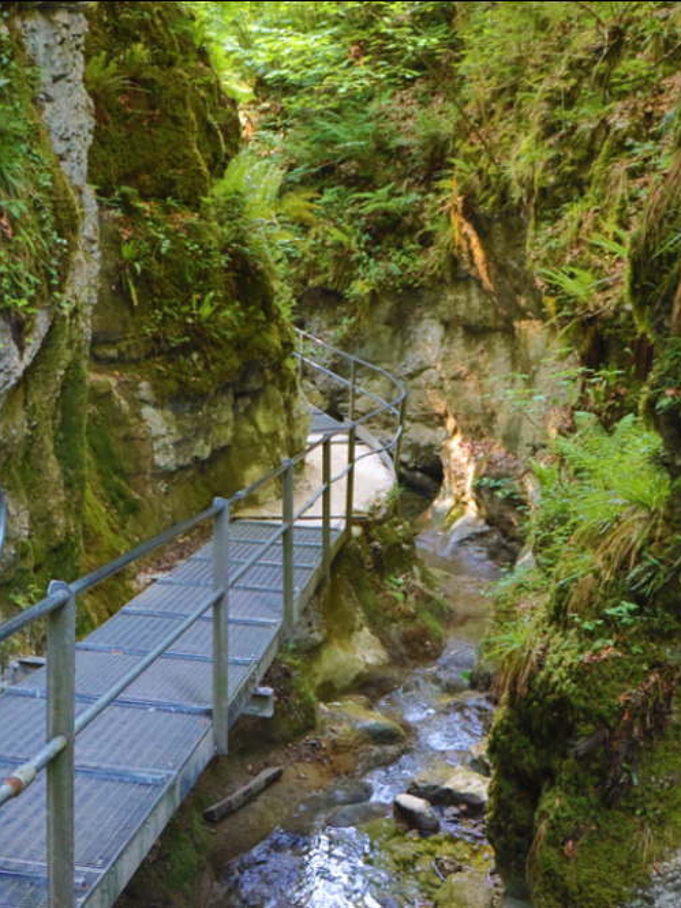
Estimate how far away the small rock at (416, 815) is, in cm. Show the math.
Edges: (394, 800), (439, 824)
Physical size ≈ 35.2 cm
Size in pixels = √((439 - 394)² + (824 - 800)²) = 51 px
Focal length ≈ 820 px
Depth = focal length × physical size / size in pixels = 820 × 35.2 / 51 = 566.0 cm
